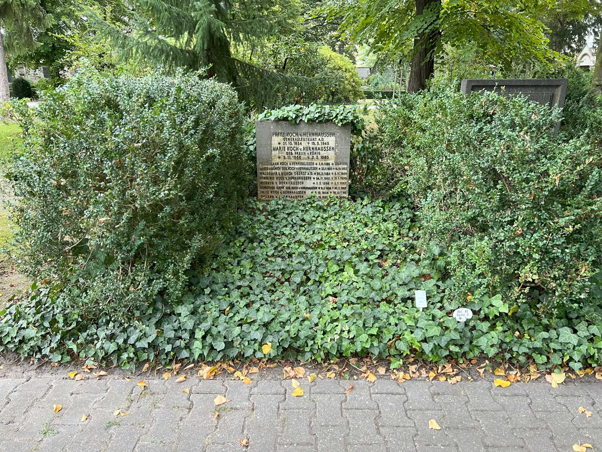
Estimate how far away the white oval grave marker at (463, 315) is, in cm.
315.8
